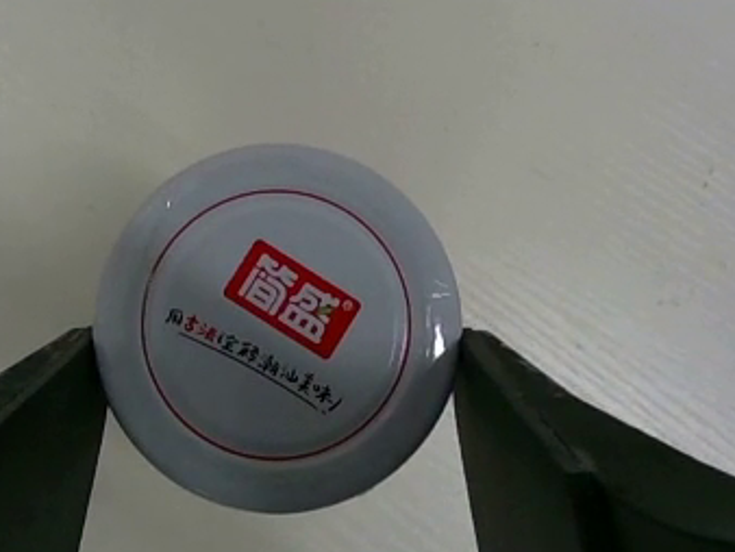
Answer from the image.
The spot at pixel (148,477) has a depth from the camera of 22.5 centimetres.
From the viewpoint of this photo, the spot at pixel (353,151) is 24.1 centimetres away.
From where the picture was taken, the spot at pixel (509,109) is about 24.8 centimetres away.
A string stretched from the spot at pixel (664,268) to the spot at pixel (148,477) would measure 15.6 centimetres.
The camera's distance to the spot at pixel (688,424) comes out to 24.7 centimetres.
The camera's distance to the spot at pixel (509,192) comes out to 24.6 centimetres.
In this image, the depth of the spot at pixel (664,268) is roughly 25.0 centimetres.
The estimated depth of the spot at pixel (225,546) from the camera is 22.6 centimetres.
